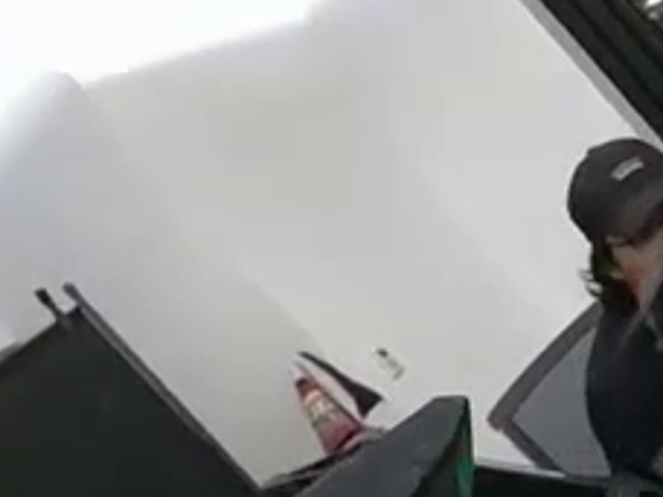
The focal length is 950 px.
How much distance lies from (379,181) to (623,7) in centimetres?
281.0

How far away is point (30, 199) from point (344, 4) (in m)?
1.248

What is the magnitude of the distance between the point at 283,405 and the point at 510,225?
1.039 metres

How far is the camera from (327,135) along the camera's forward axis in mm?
3493

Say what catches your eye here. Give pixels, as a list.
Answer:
- person (635,286)

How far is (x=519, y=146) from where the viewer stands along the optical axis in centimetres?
335.2

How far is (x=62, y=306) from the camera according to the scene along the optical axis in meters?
2.223

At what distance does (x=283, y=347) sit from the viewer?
9.839 ft

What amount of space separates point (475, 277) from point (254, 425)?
0.941 metres

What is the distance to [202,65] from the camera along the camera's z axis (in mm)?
3389

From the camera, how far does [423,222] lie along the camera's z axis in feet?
11.404

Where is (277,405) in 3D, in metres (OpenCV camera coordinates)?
(-0.149, 0.489, 3.052)

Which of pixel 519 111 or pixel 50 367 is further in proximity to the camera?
pixel 519 111

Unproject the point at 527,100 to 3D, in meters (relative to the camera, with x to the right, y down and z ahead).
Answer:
(0.699, -0.529, 3.318)

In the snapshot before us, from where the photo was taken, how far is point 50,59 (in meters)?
3.118

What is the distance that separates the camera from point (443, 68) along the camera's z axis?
3424mm

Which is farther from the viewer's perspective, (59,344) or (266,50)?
(266,50)
